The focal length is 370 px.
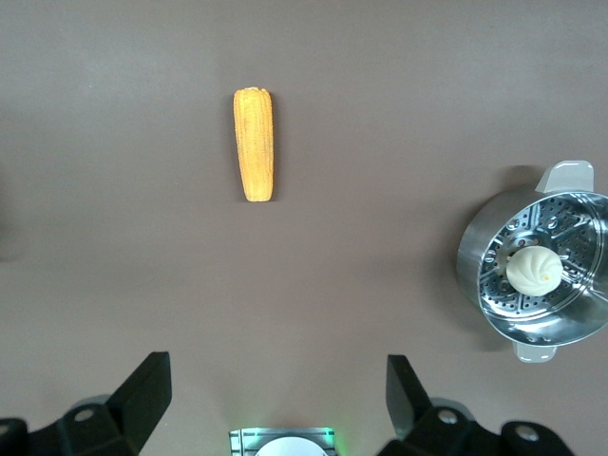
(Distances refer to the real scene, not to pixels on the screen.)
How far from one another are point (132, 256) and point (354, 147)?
1.274 ft

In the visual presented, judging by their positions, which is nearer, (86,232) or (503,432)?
(503,432)

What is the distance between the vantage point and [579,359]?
2.133 feet

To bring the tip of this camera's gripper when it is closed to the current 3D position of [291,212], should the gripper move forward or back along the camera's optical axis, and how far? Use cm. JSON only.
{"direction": "forward", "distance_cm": 40.4}

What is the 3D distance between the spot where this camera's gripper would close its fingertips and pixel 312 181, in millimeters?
413

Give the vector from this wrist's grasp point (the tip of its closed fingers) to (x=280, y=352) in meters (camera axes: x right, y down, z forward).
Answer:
(-0.034, 0.155, 0.474)

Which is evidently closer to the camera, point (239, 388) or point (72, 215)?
point (72, 215)

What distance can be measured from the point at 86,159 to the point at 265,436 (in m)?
0.571

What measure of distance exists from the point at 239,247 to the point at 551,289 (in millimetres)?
484

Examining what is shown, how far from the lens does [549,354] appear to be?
22.21 inches

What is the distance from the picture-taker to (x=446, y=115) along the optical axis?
20.87 inches

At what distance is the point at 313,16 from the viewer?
1.613ft

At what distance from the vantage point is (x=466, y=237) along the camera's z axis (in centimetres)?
56.6

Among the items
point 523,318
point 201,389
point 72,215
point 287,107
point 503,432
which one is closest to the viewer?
point 503,432

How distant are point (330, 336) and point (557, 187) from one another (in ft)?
1.338

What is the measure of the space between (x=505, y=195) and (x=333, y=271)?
0.286m

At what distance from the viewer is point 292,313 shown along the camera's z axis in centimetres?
61.7

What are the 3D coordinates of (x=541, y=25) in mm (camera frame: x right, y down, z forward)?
(321, -280, 498)

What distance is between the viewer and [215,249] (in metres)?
0.583

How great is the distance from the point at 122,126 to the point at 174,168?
0.093 metres

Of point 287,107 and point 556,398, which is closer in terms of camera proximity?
point 287,107

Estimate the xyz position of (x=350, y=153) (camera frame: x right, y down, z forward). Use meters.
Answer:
(0.064, -0.112, 0.544)

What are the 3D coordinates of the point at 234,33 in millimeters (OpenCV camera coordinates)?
(-98, -266, 497)

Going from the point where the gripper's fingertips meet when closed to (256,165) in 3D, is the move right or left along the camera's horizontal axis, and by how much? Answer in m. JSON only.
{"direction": "left", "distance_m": 0.057}

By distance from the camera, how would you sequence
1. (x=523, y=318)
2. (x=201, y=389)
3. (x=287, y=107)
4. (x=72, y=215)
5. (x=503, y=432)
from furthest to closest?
1. (x=201, y=389)
2. (x=523, y=318)
3. (x=72, y=215)
4. (x=287, y=107)
5. (x=503, y=432)

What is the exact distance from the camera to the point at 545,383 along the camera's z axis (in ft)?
2.175

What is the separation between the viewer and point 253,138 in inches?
19.37
